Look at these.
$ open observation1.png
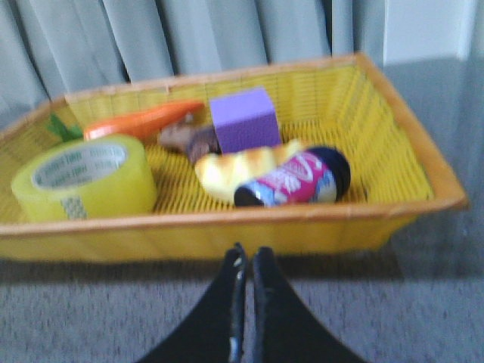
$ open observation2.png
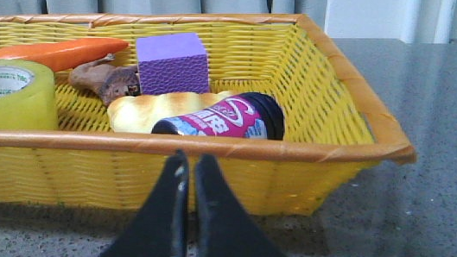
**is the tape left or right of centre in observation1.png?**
left

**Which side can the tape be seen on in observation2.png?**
left

